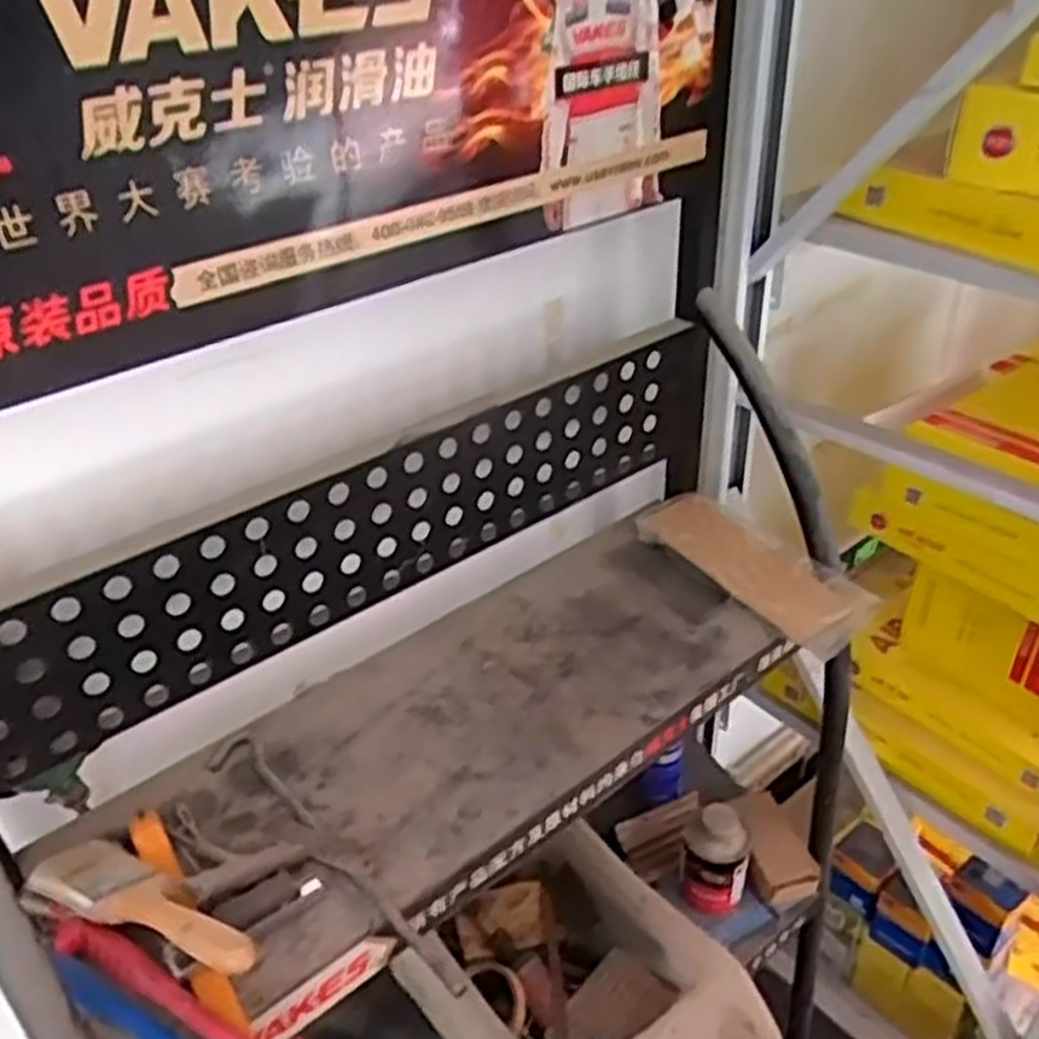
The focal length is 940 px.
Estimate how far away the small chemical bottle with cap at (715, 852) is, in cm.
93.3
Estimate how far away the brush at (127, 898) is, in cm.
56.9
